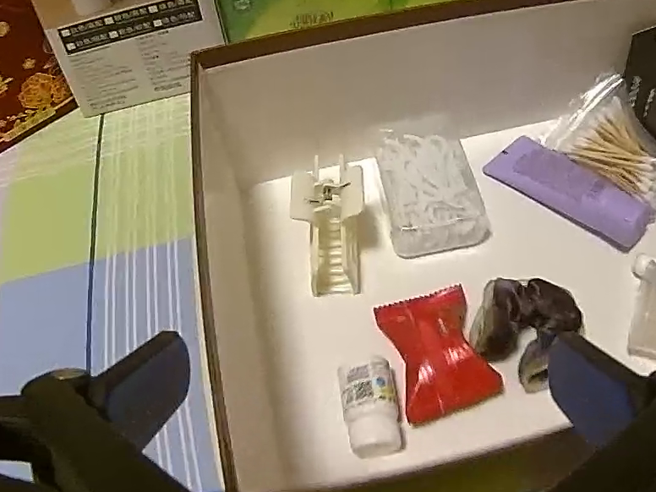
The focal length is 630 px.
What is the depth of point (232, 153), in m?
0.400
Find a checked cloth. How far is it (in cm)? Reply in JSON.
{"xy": [44, 243], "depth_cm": 40.5}
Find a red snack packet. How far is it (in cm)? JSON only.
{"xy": [434, 352], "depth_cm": 31.4}
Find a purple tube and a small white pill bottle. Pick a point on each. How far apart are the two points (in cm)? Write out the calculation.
Purple tube: at (567, 190), depth ≈ 38.0 cm
Small white pill bottle: at (369, 405), depth ≈ 29.7 cm
Gap in the image plane ≈ 16.3 cm
Depth gap = 38.0 - 29.7 = 8.3 cm
Distance = sqrt(gap in the image plane^2 + depth gap^2) = sqrt(16.3^2 + 8.3^2) = 18.3 cm
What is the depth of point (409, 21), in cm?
35.3
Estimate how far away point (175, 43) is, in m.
0.456
